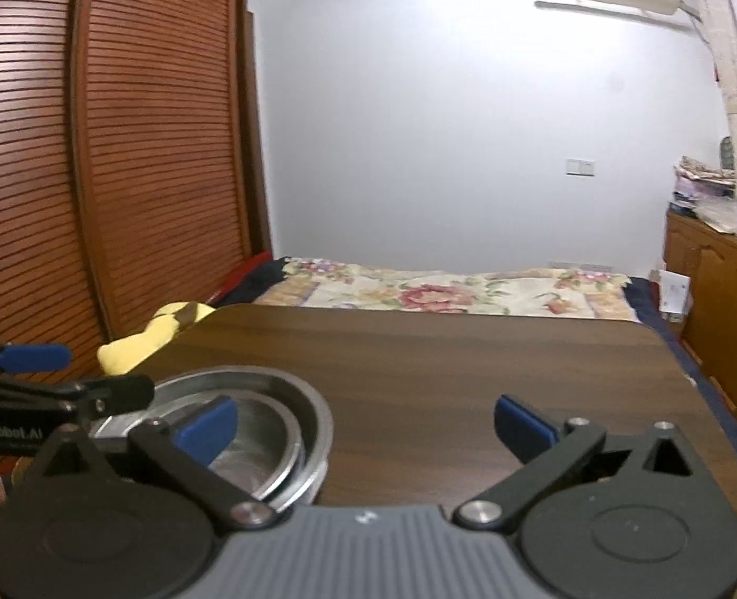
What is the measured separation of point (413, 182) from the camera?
2231 mm

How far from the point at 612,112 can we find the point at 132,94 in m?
2.274

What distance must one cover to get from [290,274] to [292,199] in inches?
43.00

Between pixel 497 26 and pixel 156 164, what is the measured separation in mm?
1942

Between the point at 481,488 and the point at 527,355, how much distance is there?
8.36 inches

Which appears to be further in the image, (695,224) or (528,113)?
(528,113)

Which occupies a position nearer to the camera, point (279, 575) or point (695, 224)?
point (279, 575)

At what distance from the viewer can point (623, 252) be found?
1954 millimetres

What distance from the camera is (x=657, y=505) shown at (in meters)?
0.044

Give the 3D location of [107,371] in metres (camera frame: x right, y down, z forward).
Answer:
(-0.468, 0.126, 0.580)

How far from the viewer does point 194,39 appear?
3.371ft

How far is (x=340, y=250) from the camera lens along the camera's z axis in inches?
99.28

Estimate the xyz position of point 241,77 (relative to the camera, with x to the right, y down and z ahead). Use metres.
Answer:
(-0.497, -0.877, 1.306)

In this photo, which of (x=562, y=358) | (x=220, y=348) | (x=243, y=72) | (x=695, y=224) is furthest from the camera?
(x=695, y=224)

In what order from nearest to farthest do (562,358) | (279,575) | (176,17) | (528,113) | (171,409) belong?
(279,575), (171,409), (562,358), (176,17), (528,113)

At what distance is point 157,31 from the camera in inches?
33.94

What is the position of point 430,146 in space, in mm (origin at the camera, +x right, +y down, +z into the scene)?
(356, -882, 2128)

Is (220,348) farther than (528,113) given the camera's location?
No

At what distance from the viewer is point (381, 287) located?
1.490m

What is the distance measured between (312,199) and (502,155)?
3.975 ft

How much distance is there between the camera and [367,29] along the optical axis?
196.4cm

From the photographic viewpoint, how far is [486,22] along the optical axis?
1.755 m

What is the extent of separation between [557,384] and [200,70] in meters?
1.388
